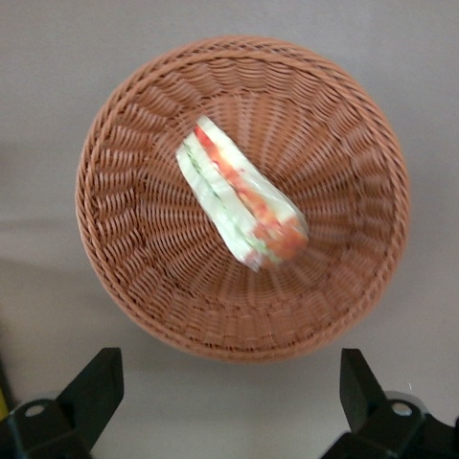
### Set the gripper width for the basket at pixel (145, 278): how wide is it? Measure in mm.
Roughly 289 mm

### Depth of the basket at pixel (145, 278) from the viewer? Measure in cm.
Roughly 38 cm

